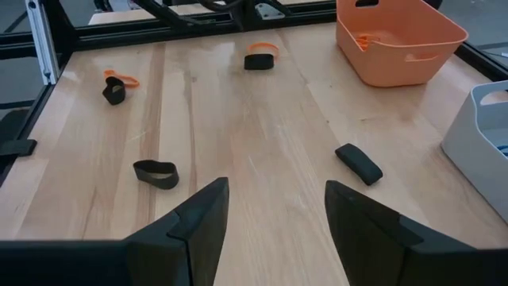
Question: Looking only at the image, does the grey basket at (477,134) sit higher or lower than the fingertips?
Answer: In the image, the grey basket at (477,134) appears higher than the fingertips.

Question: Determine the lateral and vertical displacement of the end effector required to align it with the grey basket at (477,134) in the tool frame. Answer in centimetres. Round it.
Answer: The in-plane displacement from the gripper axis to the grey basket at (477,134) amounts to 22 cm to the right and 3 cm down.

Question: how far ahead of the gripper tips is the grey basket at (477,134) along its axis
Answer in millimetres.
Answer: The fingertips would draw level with the grey basket at (477,134) after a forward move of 162 mm.

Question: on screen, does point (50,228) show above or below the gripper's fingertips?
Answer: Point (50,228) appears below the gripper's fingertips in the picture.

